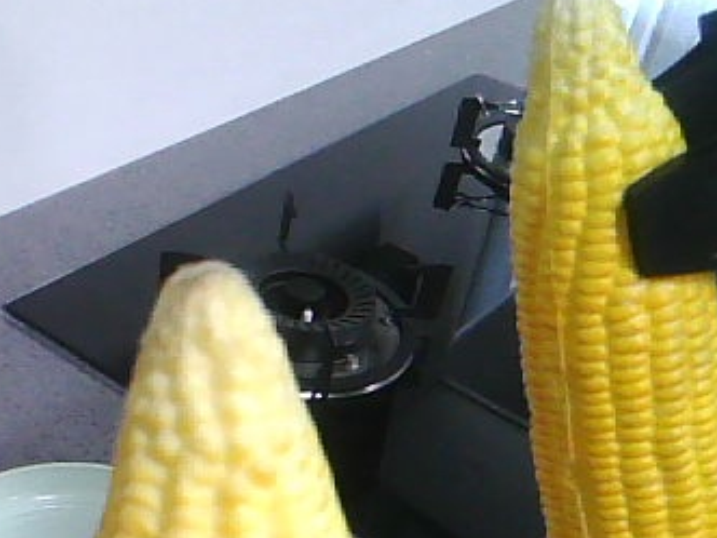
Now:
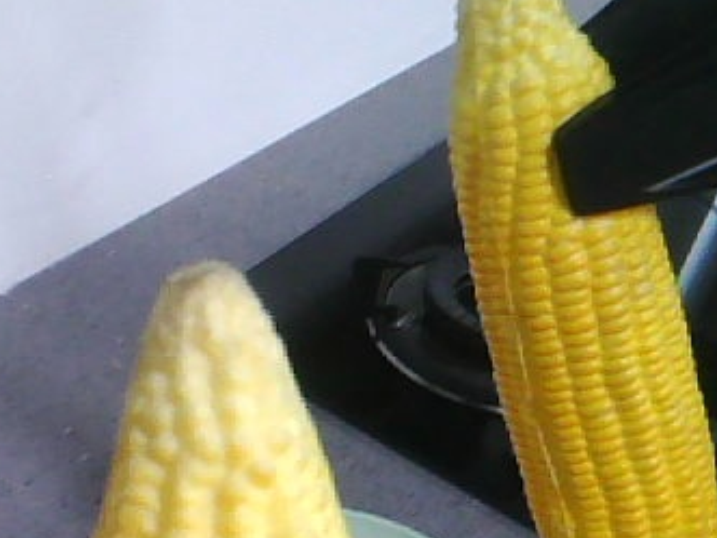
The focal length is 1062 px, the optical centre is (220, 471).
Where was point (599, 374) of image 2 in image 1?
moved
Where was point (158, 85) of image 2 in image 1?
[1, 105]
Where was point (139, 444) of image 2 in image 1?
moved
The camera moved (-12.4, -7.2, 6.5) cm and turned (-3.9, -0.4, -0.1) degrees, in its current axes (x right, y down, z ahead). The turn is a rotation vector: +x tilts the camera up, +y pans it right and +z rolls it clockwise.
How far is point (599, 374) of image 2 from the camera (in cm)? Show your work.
In image 1: it moved, so can't triangulate
Depth by eye ≈ 24.6 cm
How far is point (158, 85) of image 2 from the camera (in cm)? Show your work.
In image 1: (1, 105)
Lens distortion: small
Corrected for the turn = (1, 105) rotated by (3.9, 0.4, 0.1) degrees = (4, 22)
Disparity in x = 4 - 158 = -154 px
Pixels from centre = 4 - 220 = -216 px
Depth = (focal length × move right - pixels from centre × move ahead) / disparity = (1062 × (-12.4) - (-216) × 6.5) / (-154) = (-13168.8 - (-1404)) / (-154) = -11764.8 / (-154) = 76.4 cm
